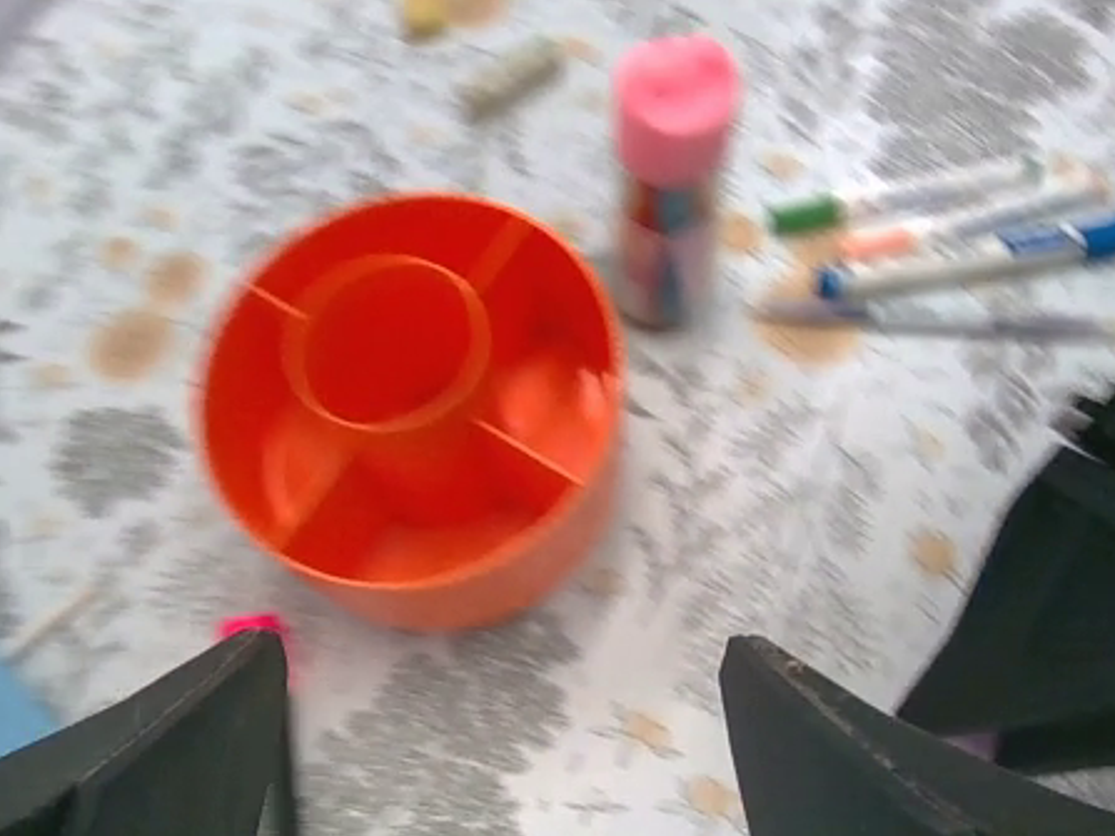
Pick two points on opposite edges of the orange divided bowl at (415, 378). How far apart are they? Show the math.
True span ≈ 15.8 cm
Edge pixels: (410, 195), (410, 627)
Span in the image = 627 − 195 = 432 px
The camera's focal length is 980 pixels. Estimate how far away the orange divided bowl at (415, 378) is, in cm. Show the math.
Distance = focal length × true span / span in the image = 980 × 15.8 / 432 = 35.8 cm
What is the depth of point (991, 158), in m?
0.456
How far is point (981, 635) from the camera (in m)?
0.255
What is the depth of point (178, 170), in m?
0.505
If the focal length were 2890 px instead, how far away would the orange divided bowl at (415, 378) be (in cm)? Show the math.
Distance = focal length × true span / span in the image = 2890 × 15.8 / 432 = 105.7 cm
